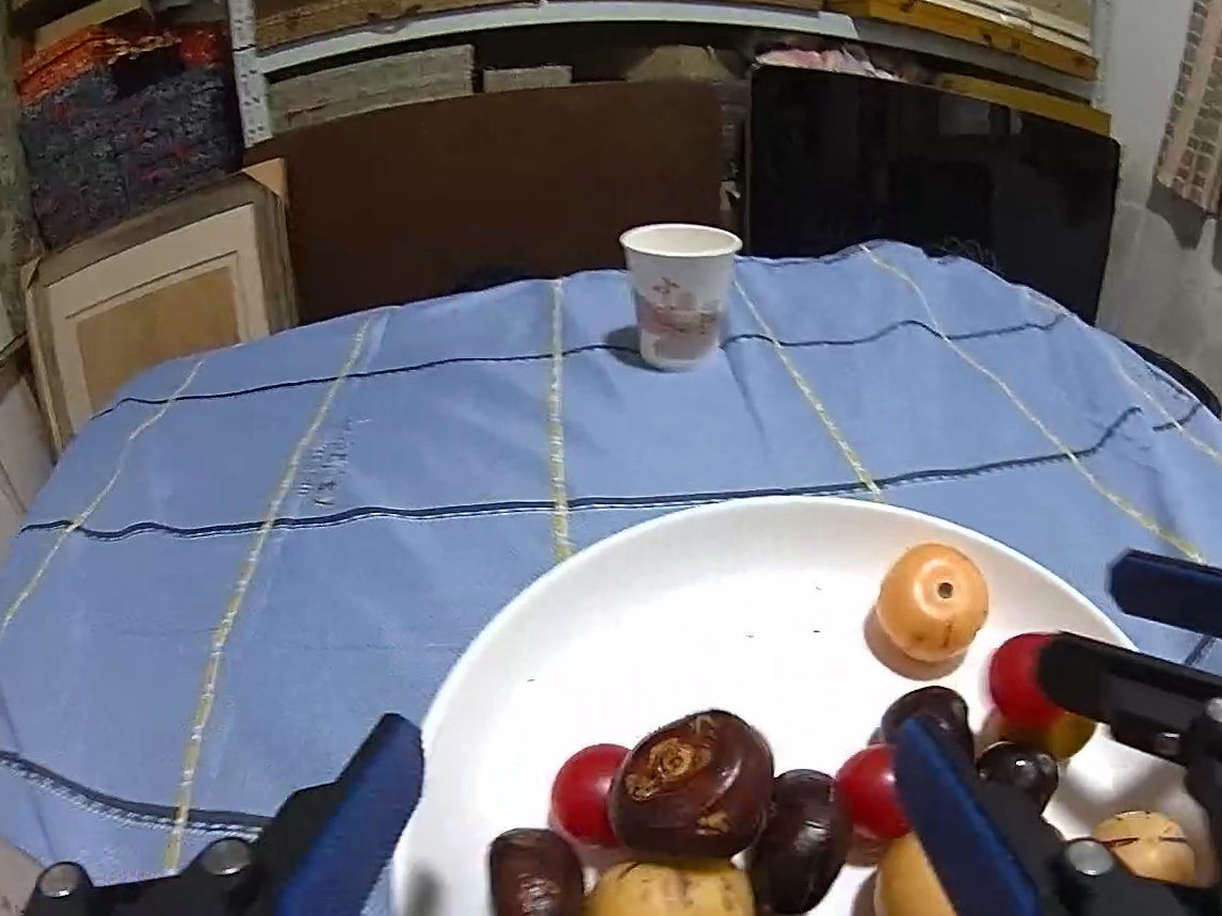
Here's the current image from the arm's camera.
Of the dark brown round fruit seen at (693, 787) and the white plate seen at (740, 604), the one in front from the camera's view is the dark brown round fruit.
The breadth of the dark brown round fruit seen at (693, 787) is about 3.8 cm.
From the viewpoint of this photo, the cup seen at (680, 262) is 35.8 cm away.
